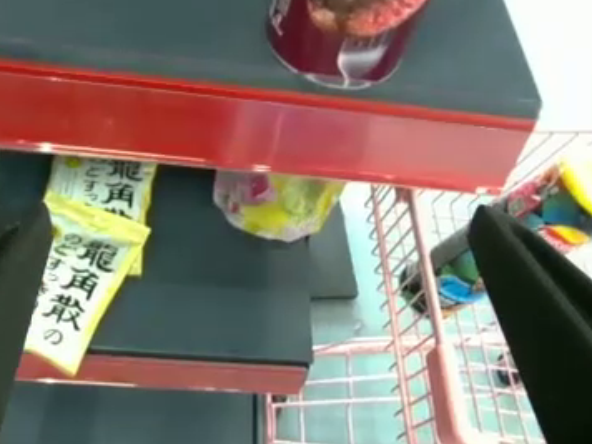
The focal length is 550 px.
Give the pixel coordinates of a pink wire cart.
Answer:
[436, 424]

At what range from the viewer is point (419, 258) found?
0.479 meters

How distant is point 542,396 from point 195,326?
0.534m

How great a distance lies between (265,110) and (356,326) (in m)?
1.017

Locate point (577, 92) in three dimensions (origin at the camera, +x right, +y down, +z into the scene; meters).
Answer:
(0.906, -0.421, 1.956)

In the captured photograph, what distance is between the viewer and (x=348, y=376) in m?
1.073

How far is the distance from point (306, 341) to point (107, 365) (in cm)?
22.6

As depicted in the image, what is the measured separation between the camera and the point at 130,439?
0.879 m

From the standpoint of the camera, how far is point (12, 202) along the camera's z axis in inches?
24.62

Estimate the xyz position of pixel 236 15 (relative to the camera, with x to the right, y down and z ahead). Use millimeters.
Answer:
(-29, -98, 264)

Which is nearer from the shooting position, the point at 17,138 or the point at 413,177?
the point at 17,138

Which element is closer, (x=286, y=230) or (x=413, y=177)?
(x=413, y=177)

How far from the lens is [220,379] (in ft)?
2.007

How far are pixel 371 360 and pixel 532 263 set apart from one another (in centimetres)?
108.7

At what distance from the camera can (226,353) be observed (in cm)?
60.1

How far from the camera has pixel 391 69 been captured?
0.258 meters

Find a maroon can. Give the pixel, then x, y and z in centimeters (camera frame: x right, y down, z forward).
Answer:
(361, 2), at (2.4, -8.4, 21.8)

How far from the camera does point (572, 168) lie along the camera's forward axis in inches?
17.28

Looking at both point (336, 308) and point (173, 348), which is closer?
point (173, 348)
